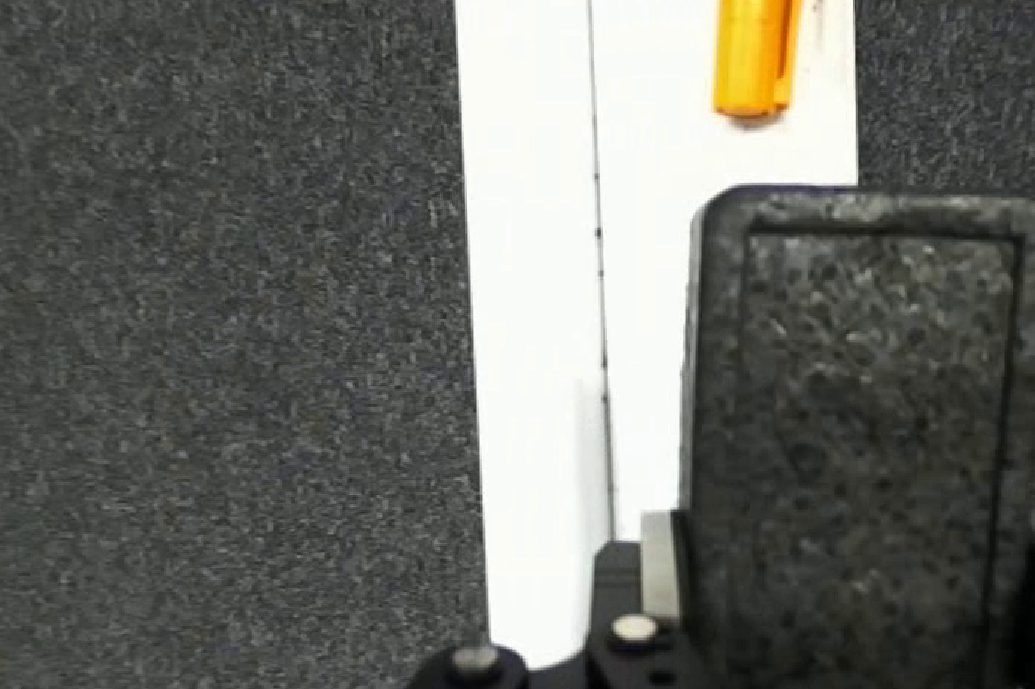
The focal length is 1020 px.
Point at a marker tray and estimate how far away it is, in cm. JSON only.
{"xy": [536, 285], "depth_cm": 26.1}
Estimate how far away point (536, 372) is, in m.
0.262
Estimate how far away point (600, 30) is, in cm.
26.5
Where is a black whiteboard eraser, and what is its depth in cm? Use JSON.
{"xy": [870, 404], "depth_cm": 15.0}
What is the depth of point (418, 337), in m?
1.126
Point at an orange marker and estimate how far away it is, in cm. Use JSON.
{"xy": [755, 17], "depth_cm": 24.1}
